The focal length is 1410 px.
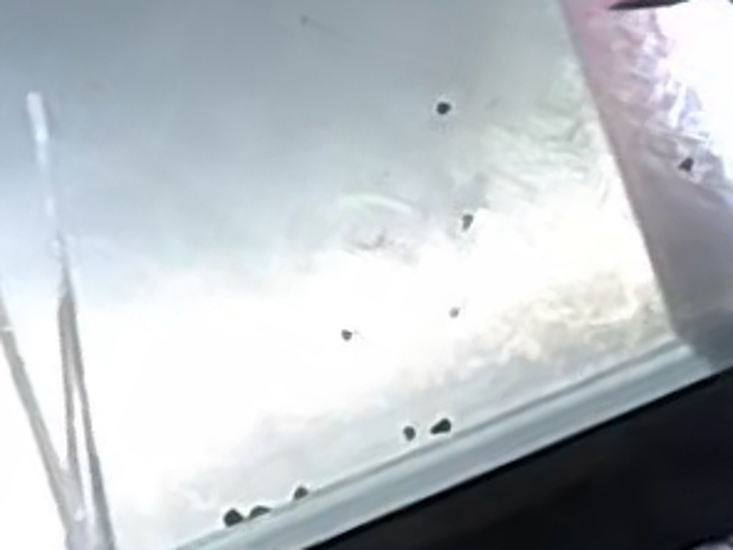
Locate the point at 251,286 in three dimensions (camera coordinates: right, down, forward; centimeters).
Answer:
(-4.7, 0.4, 58.0)

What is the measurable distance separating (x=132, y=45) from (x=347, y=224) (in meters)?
0.134

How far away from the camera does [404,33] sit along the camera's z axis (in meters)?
0.639

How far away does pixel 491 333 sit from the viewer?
57.0cm

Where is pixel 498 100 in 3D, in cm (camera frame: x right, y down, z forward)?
(5.9, -7.7, 62.1)

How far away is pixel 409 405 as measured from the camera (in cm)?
55.5

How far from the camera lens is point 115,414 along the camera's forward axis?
551 millimetres

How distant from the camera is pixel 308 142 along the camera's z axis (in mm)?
609

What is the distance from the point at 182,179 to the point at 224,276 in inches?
1.91

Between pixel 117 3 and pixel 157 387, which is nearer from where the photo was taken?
pixel 157 387

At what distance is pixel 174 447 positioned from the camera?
0.545 metres

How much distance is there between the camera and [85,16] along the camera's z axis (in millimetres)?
641

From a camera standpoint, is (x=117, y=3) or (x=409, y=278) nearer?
(x=409, y=278)

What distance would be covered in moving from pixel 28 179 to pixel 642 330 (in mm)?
263

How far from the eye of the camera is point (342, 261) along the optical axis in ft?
1.911

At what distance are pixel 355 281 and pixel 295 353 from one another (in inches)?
1.55

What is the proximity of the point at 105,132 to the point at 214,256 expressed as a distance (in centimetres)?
7.6

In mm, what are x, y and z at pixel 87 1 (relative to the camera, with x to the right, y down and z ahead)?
(-127, -125, 647)

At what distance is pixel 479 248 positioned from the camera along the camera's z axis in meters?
0.585

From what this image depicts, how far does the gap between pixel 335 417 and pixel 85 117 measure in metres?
0.174
